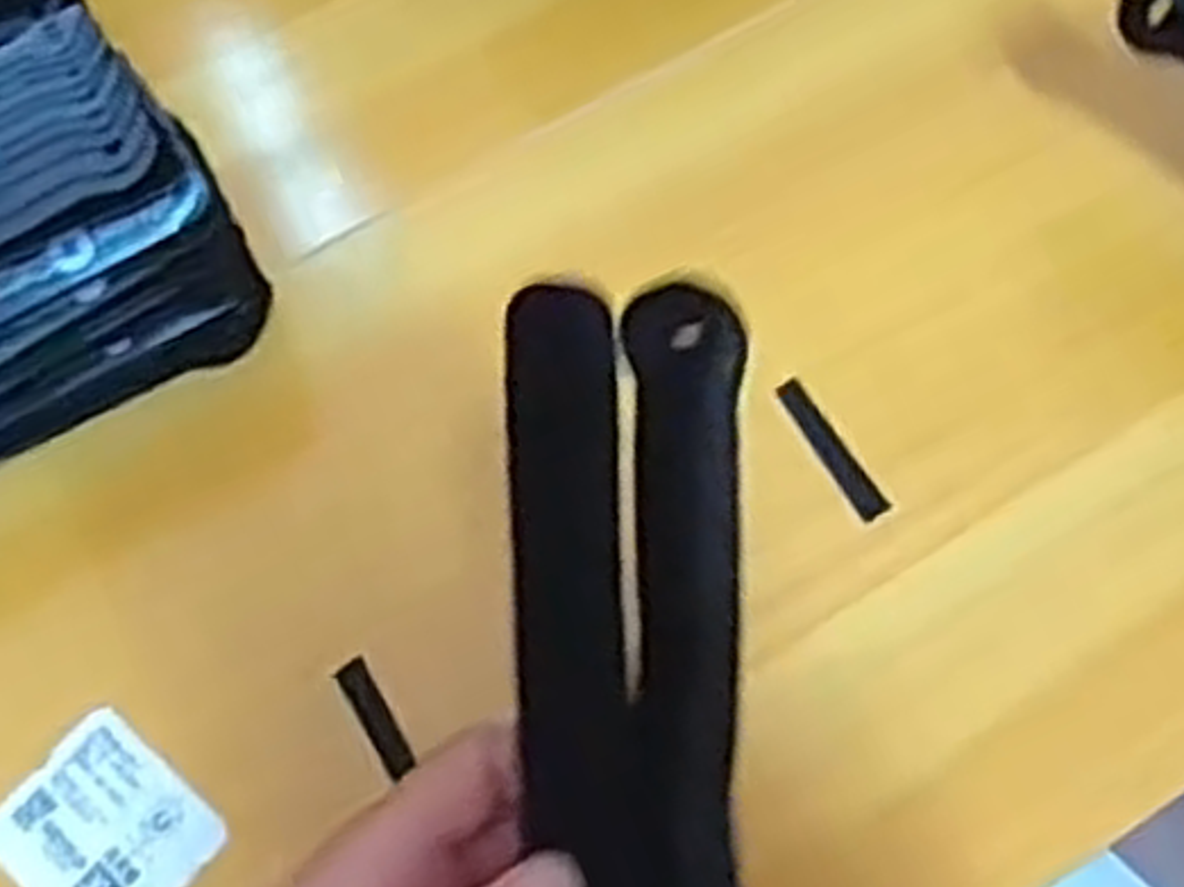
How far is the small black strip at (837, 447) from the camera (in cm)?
49.6
